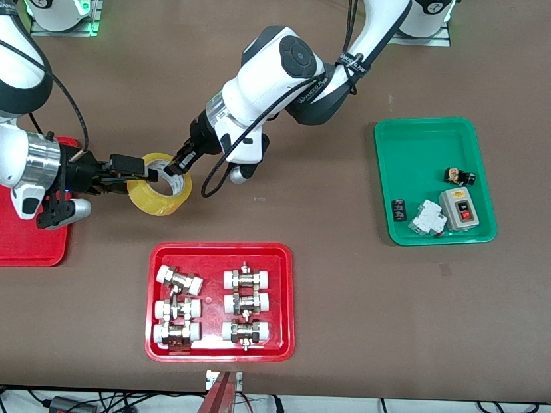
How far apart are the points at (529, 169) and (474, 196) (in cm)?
20.4
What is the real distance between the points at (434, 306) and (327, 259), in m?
0.266
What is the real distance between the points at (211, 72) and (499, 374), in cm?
102.3
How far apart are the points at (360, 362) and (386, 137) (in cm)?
56.5
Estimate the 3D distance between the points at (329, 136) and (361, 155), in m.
0.098
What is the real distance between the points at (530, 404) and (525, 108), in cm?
74.5
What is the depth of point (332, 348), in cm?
99.1
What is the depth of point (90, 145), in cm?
115.3
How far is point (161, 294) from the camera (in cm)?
101.8
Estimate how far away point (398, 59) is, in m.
1.234
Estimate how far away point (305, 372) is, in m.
0.973
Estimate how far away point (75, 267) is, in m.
1.046
